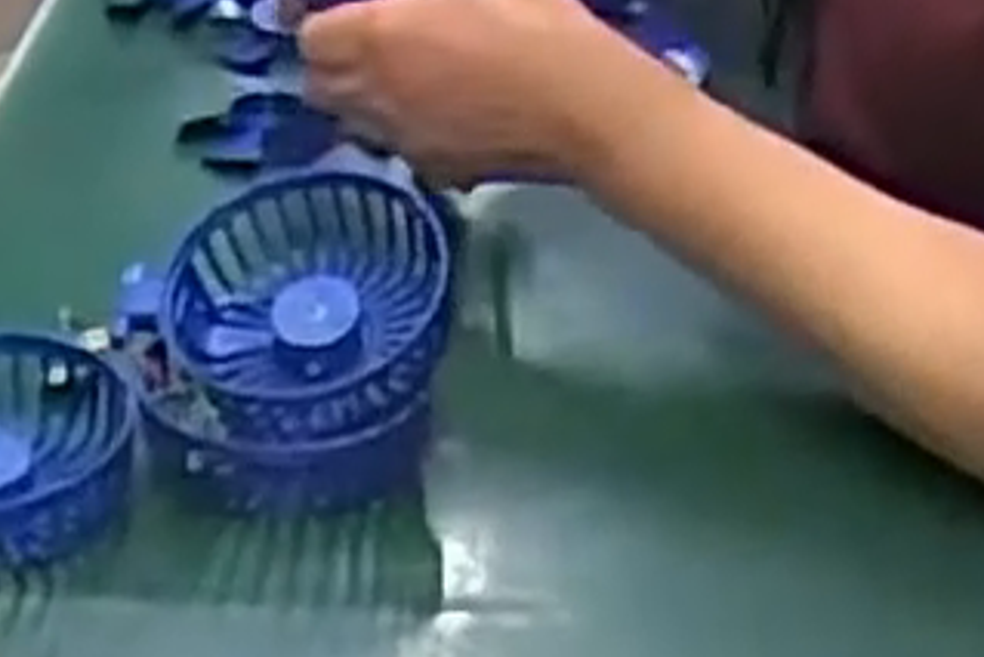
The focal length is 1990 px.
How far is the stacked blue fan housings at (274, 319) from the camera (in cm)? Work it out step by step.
Opposite edges: (293, 170), (293, 513)
Real size ≈ 10.7 cm
Apparent size = 513 − 170 = 343 px
Distance from the camera = focal length × real size ÷ apparent size = 1990 × 10.7 ÷ 343 = 62.1 cm
